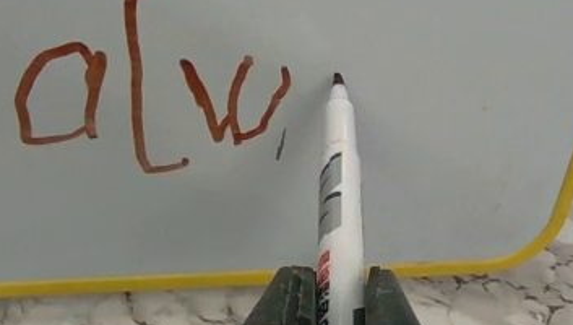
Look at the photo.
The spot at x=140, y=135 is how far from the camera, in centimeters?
20.9
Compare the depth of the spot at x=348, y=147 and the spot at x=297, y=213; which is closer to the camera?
spot at x=348, y=147
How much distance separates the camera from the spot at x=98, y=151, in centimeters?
20.9
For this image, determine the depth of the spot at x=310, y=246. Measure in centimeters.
24.2
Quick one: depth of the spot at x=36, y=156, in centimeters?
20.7
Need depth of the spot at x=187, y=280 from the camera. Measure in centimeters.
24.2
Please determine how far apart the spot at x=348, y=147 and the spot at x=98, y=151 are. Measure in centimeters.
7.8
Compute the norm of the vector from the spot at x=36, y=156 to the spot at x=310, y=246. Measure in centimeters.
9.1
